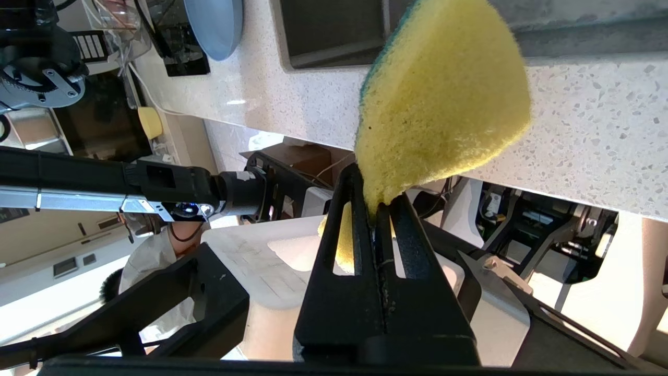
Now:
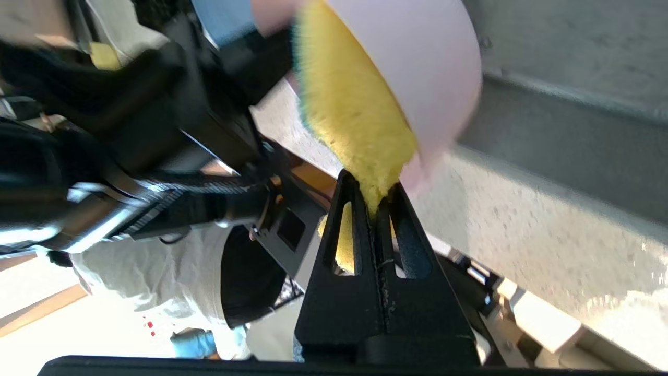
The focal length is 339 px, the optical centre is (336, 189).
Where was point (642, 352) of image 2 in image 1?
[538, 189]
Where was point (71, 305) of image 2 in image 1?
hidden
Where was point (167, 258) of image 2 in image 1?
hidden
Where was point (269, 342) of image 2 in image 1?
[223, 238]
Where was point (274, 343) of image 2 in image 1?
[227, 239]
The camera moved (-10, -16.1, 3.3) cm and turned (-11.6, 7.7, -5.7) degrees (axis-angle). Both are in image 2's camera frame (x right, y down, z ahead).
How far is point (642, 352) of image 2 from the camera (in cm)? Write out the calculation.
Match in image 1: (538, 189)
Lens distortion: small
Corrected for the turn = (538, 189) rotated by (11.6, -7.7, 5.7) degrees = (485, 139)
Shift in y = 139 - 352 = -213 px
Pixels from centre = 139 - 189 = -50 px
Depth = (focal length * move down - pixels from centre * move ahead) / shift = (339 * (-16.1) - (-50) * 3.3) / (-213) = (-5457.9 - (-165)) / (-213) = -5292.9 / (-213) = 24.8 cm
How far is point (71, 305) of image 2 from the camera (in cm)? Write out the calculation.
Match in image 1: hidden, so can't triangulate
Estimated depth: about 305.0 cm
